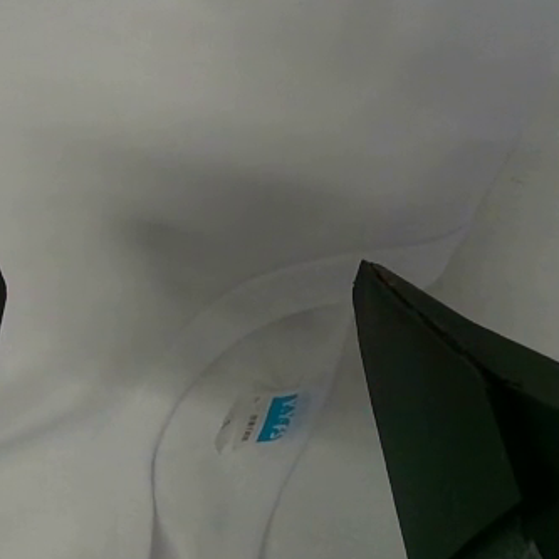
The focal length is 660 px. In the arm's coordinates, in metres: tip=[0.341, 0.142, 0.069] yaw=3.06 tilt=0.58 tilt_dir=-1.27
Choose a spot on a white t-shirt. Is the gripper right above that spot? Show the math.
White t-shirt: pixel (177, 52)
Where the gripper would land: (230, 195)
Error right in the image ~ -0.017 m
Error up in the image ~ 0.043 m
Image right, in the arm's axes = (cos(yaw), sin(yaw)) = (cos(3.06), sin(3.06)) = (-0.997, 0.082)
Image up, in the arm's axes = (-sin(yaw), cos(yaw)) = (-0.082, -0.997)
Move = error right * image right + error up * image up = -0.017 * (-0.997, 0.082) + 0.043 * (-0.082, -0.997) = (0.013, -0.044) m
Target = tip + move = (0.341, 0.142) + (0.013, -0.044) = (0.354, 0.098) m
Length of the move = sqrt(0.013**2 + (-0.044)**2) = 0.046 m
Lined up (within 0.02 m)? 0.046 >= 0.02, so no
